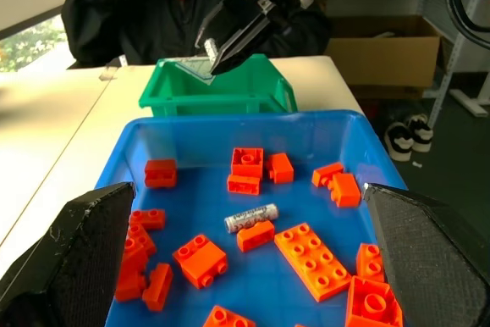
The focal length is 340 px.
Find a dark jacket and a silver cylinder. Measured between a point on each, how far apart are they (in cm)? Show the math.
Dark jacket: pixel (118, 13), depth ≈ 81.0 cm
Silver cylinder: pixel (250, 217), depth ≈ 27.7 cm
Offset in the image plane ≈ 49.8 cm
Depth offset = 81.0 - 27.7 = 53.3 cm
Straight-line distance = sqrt(offset in the image plane^2 + depth offset^2) = sqrt(49.8^2 + 53.3^2) = 72.9 cm
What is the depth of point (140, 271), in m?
0.244
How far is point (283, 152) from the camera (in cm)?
34.9
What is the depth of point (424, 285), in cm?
7.2
